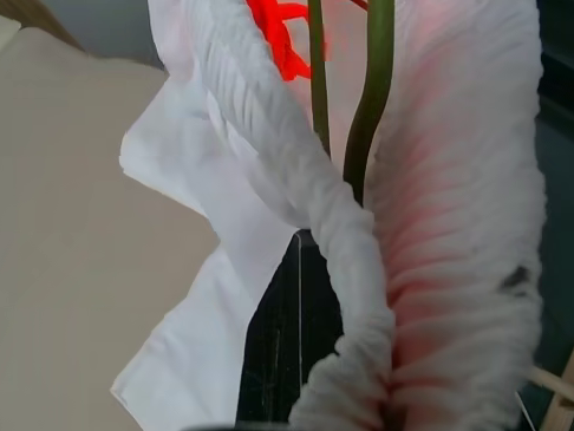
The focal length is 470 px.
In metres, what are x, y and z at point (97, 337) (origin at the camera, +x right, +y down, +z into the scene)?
(-0.134, 0.086, 0.337)

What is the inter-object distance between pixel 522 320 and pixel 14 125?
0.474 m

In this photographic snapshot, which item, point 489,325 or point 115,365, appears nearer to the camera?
point 489,325

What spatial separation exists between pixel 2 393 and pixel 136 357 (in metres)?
0.104

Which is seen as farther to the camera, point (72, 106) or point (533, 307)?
point (72, 106)

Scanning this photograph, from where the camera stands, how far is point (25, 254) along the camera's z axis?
0.381 meters

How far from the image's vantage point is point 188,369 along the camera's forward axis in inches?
11.47

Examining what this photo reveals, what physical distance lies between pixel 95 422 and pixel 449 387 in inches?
11.58

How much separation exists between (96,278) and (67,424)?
101mm

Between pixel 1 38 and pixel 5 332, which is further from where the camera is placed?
pixel 1 38

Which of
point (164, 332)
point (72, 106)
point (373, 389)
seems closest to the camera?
point (373, 389)

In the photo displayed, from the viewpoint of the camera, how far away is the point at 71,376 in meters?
0.330

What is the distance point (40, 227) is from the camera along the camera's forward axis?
15.28 inches

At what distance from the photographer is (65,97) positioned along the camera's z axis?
444 mm

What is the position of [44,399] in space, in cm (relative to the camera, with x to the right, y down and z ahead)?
(-16.6, 12.6, 32.7)

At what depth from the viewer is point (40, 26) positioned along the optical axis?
541mm

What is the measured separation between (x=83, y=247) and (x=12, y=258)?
63 millimetres

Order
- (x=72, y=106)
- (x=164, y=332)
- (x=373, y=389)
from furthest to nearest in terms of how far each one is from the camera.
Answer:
(x=72, y=106) > (x=164, y=332) > (x=373, y=389)

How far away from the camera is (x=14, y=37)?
499 mm

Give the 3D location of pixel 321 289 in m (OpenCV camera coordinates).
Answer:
(0.007, 0.014, 0.090)

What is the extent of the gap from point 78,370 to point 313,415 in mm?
301

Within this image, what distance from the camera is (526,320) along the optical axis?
0.091 metres

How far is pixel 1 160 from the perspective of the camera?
42.9cm
